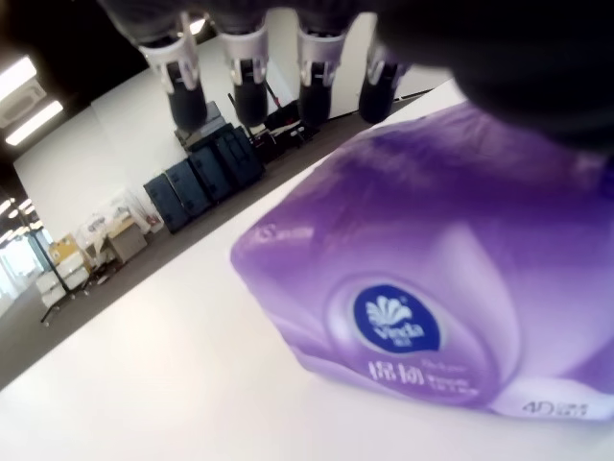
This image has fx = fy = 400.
> Would pixel (484,389) be more than 0.067 metres from the camera in this shot?
Yes
> What distance is pixel (528,267) from the camera at (metres)? Reply in plain English.
Roughly 0.07 metres.
> Is pixel (428,398) or is pixel (533,422) the farther one from the camera? Reply in plain English.
I think pixel (428,398).
